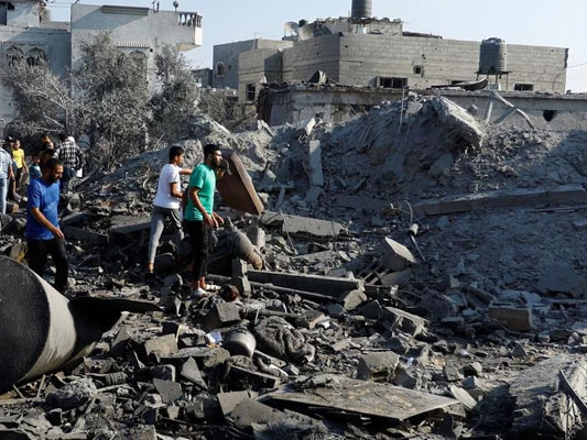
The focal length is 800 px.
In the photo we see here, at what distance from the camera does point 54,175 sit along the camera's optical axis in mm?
7288

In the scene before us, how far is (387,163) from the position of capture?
12.9 metres

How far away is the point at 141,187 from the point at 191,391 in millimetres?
7862

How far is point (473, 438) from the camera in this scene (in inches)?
201

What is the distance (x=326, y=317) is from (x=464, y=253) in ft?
10.0

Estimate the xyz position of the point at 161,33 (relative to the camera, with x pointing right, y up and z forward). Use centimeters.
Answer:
(-604, 853, 3625)

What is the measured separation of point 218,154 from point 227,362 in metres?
3.13

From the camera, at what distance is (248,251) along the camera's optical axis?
31.0ft

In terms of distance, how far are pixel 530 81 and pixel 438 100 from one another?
23.4 metres

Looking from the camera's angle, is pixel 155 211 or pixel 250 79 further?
pixel 250 79

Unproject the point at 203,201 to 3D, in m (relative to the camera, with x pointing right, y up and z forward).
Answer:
(-0.95, 0.19, 8.36)

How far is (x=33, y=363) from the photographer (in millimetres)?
5476

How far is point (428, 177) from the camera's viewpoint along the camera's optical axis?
12364 mm

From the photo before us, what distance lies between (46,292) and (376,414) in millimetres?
2450

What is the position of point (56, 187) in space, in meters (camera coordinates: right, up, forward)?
(-2.24, 0.31, 7.49)

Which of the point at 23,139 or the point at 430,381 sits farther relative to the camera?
the point at 23,139

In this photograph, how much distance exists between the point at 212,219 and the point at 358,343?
2.07m

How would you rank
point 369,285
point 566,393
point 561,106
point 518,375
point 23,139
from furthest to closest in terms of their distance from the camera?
point 23,139 → point 561,106 → point 369,285 → point 518,375 → point 566,393

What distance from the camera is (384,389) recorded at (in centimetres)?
565

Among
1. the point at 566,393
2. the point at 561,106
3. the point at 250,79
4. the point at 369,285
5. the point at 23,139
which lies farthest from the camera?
the point at 250,79

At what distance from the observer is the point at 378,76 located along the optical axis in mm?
31710

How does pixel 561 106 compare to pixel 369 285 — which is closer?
pixel 369 285

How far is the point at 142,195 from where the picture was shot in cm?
1285
